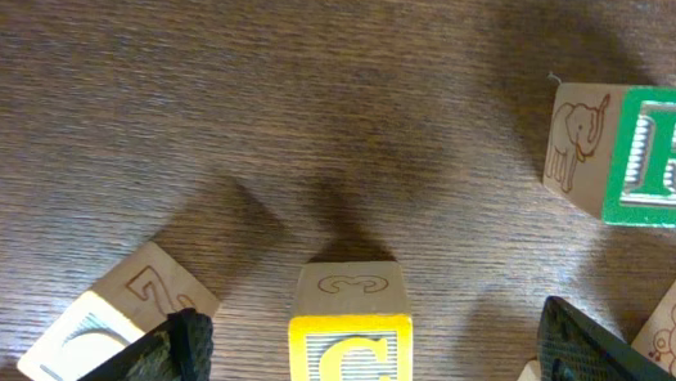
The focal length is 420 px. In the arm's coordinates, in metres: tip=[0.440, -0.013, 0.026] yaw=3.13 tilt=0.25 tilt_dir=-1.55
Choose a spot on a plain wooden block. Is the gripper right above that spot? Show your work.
Plain wooden block: at (147, 288)
Going straight down, the gripper lands at: (356, 322)
Error right in the picture ≈ -0.055 m
Error up in the picture ≈ 0.001 m
Picture right, in the arm's axes = (cos(yaw), sin(yaw)) = (cos(3.13), sin(3.13)) = (-1.000, 0.012)
Picture up, in the arm's axes = (-sin(yaw), cos(yaw)) = (-0.012, -1.000)
Move = error right × picture right + error up × picture up = -0.055 × (-1.000, 0.012) + 0.001 × (-0.012, -1.000) = (0.055, -0.002) m
Goal = tip + move = (0.440, -0.013) + (0.055, -0.002) = (0.495, -0.015) m
Distance to move = √(0.055² + (-0.002)²) = 0.055 m
Lined up (within 0.02 m)? 0.055 ≥ 0.02, so no
